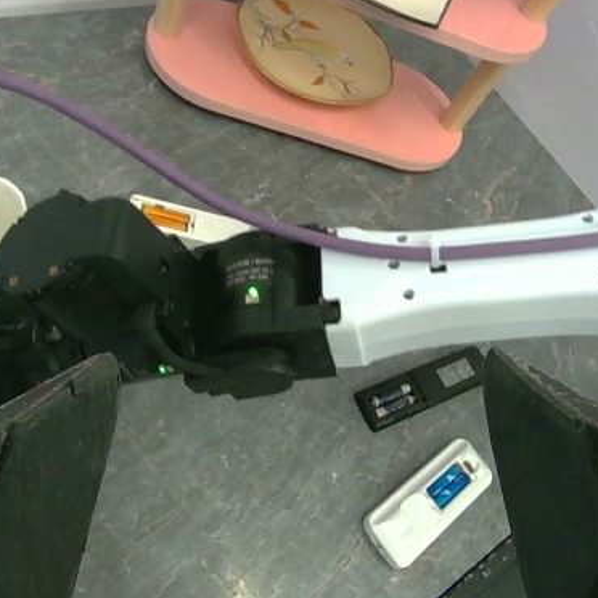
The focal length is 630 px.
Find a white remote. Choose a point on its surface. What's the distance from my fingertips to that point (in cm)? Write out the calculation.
Where the fingertips would meet: pixel (297, 362), depth ≈ 14.9 cm
White remote: pixel (423, 507), depth ≈ 52.1 cm
Forward = object depth - fingertip depth = 52.1 - 14.9 = 37.2 cm
Right of the fingertips ≈ 9.9 cm
Down from the fingertips ≈ 16.9 cm
Total distance = √(forward² + right² + down²) = √(37.2² + 9.9² + 16.9²) = 42.0 cm
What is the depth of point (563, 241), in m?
0.307
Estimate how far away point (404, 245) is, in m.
0.324
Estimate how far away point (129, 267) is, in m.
0.282
